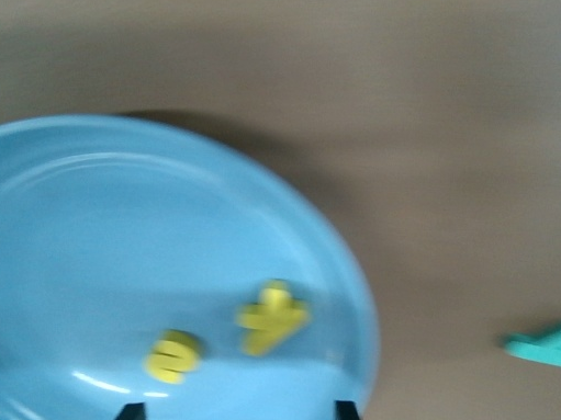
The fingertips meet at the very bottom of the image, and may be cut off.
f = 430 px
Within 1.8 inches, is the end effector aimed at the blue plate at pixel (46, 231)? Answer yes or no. No.
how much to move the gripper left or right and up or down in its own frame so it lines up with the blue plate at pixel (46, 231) Left: 7.8 centimetres, then up: 7.2 centimetres.
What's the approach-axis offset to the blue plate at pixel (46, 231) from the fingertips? 1.1 centimetres.
